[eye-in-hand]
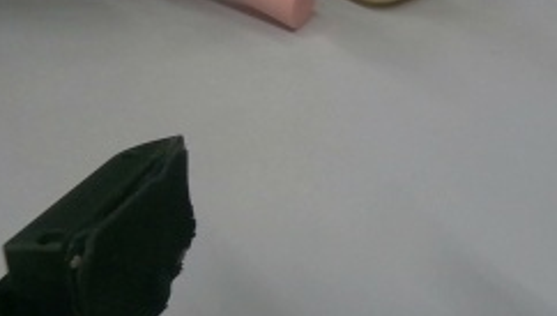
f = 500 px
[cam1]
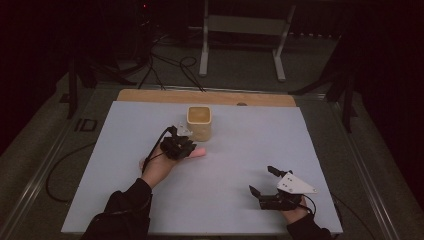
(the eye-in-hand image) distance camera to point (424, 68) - 10.5 inches
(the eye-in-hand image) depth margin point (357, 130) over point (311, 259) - 2.0 inches
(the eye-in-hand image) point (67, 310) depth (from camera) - 2.6 inches
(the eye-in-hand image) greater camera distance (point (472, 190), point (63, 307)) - point (472, 190)
